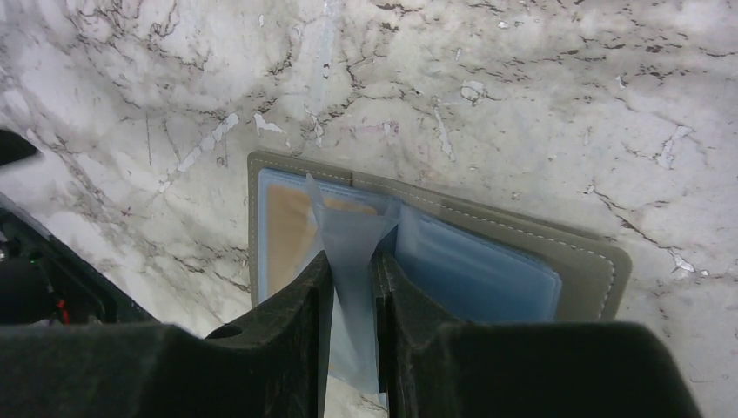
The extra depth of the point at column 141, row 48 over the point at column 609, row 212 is 0.095 m.
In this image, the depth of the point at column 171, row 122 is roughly 0.213 m.
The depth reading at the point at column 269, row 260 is 0.197 m.
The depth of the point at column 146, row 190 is 0.244 m.
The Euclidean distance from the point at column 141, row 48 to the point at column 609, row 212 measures 0.242 m.
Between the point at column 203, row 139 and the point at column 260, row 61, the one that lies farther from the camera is the point at column 203, row 139.
